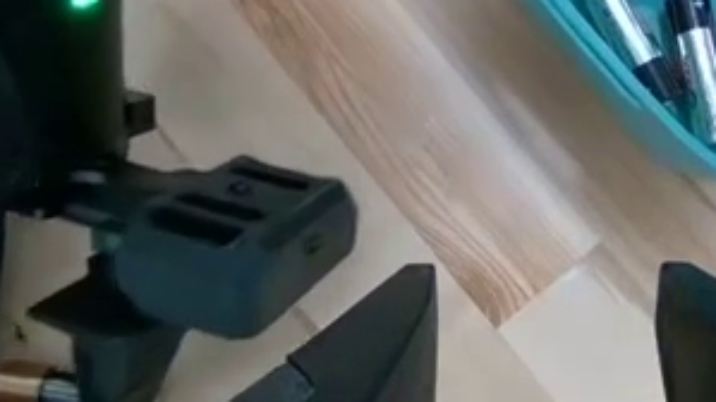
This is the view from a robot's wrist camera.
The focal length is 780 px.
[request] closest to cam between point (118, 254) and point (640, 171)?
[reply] point (118, 254)
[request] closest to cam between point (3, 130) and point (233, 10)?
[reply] point (3, 130)
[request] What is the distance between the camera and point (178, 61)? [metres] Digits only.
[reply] 0.272
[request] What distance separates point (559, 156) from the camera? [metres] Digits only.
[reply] 0.243
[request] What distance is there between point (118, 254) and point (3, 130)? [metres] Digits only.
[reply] 0.037
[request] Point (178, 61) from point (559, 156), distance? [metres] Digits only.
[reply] 0.132
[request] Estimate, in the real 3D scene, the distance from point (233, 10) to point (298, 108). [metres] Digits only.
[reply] 0.042
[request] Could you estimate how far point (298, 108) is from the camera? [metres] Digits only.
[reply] 0.262
